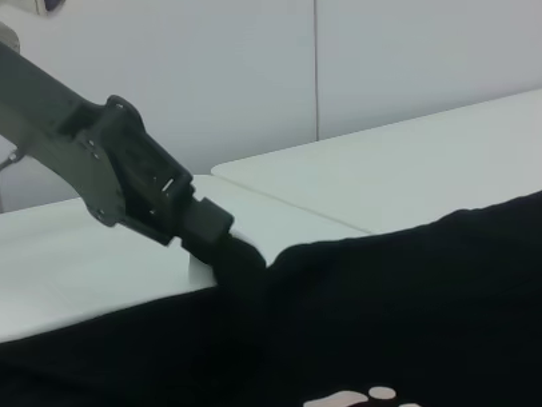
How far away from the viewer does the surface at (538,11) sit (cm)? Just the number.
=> 115.1
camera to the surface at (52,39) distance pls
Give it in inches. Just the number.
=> 31.9
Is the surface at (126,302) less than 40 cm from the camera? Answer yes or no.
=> No.
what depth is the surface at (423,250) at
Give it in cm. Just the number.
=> 62.6
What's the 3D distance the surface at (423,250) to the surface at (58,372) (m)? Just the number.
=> 0.299
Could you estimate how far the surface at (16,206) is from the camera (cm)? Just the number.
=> 83.0
